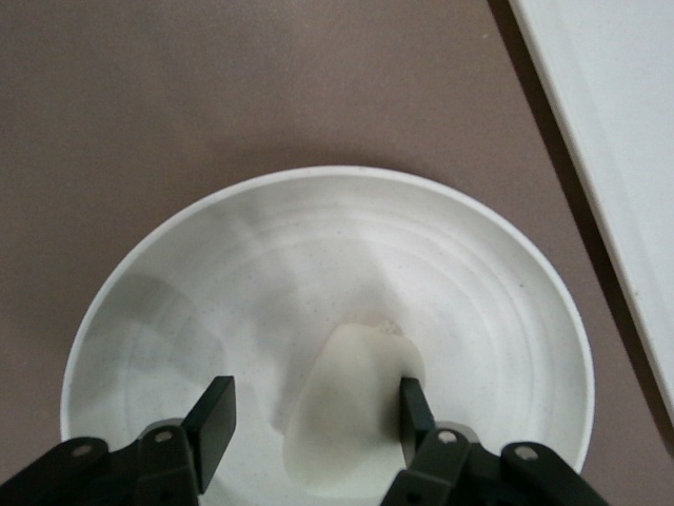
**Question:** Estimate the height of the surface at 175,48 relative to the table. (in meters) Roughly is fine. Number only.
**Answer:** 0.00

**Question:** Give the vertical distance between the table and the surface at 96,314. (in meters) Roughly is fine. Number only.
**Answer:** 0.03

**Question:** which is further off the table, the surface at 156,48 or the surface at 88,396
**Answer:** surface at 88,396

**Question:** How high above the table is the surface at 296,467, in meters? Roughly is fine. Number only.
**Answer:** 0.02

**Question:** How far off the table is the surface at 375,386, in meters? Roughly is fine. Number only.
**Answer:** 0.02

